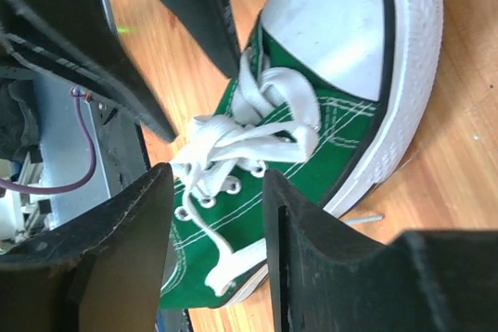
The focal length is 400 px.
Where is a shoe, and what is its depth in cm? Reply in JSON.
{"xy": [313, 120], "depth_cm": 16.3}
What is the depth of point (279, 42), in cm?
17.2
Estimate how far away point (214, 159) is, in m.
0.179
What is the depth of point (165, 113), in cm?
17.2
